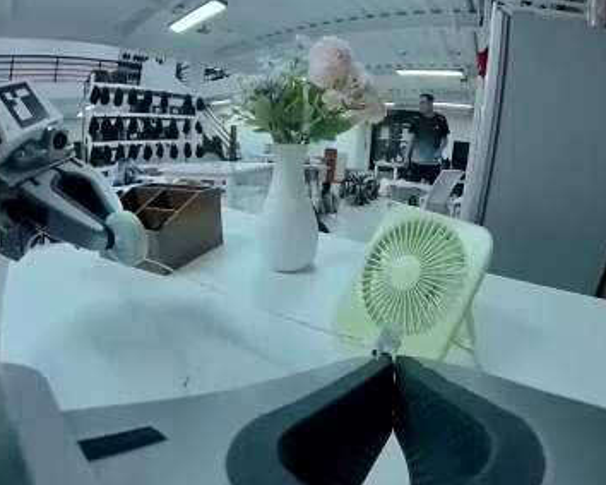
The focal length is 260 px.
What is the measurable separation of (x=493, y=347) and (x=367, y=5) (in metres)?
3.86

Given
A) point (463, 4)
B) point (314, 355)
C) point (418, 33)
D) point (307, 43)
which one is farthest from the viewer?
point (418, 33)

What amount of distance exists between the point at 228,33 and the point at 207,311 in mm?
4693

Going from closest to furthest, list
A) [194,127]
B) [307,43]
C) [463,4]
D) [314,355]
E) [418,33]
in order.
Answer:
[314,355]
[307,43]
[463,4]
[418,33]
[194,127]

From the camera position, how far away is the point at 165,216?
0.45 m

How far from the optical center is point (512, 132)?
23.23 inches

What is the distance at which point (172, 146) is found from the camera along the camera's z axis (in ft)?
14.76

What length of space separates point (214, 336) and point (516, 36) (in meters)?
1.06

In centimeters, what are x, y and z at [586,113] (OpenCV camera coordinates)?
(81.1, -40.3, 41.8)

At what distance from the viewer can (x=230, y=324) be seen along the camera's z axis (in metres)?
0.31

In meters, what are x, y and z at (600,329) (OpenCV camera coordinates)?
(0.394, 0.135, 0.196)

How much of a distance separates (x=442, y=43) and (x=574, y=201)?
3.69 m

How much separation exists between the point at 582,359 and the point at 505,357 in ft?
0.34

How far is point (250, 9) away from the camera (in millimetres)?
2971

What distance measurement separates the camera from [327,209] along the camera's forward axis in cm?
367.4

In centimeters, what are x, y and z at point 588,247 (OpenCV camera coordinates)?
(90.1, 2.9, 51.0)

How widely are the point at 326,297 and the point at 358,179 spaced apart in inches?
169.17

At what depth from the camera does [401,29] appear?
8.627 feet

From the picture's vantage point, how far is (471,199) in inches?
29.09

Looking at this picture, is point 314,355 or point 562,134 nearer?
point 314,355

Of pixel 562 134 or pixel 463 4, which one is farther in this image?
pixel 463 4

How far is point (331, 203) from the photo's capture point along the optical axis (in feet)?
12.13

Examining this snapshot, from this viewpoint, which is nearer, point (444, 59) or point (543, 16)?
point (543, 16)
